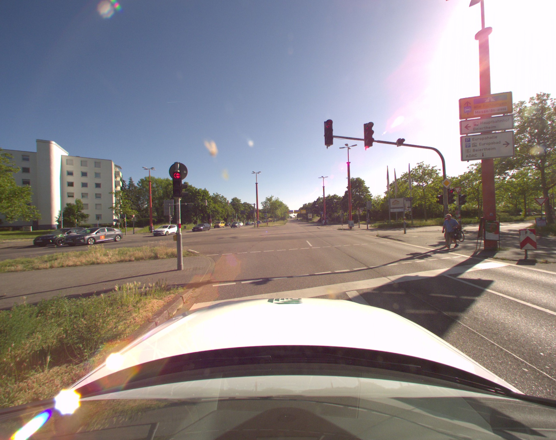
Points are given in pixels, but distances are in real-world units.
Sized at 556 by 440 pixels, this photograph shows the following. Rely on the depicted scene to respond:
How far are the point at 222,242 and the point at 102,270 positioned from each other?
27.0 feet

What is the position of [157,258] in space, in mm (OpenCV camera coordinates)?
(-5498, 1757, 9212)

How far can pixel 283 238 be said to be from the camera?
17655mm

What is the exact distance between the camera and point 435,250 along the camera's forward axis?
9.82 m

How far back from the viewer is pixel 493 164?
26260 mm

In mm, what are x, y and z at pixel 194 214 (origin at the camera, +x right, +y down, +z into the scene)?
(-28706, -1202, 67872)

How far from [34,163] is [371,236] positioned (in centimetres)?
7536

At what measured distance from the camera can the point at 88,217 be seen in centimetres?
5425

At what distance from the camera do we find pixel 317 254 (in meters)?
9.57

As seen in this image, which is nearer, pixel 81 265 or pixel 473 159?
pixel 81 265

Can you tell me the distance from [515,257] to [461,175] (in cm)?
4681

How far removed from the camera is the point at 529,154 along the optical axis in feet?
71.7

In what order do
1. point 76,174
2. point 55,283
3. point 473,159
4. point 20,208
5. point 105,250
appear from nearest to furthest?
point 55,283 → point 473,159 → point 105,250 → point 20,208 → point 76,174

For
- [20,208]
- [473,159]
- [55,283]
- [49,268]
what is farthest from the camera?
[20,208]

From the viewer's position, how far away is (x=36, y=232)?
41.7m

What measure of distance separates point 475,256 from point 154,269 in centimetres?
1215

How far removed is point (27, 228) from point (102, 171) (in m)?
20.1

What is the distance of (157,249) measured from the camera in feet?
32.2

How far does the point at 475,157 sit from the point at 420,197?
3060 cm

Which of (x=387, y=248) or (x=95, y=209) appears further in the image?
(x=95, y=209)

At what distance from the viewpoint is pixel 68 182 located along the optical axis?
173 feet

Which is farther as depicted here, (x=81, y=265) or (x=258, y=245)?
(x=258, y=245)

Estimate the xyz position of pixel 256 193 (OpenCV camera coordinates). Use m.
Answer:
(-5.83, -5.81, 48.25)
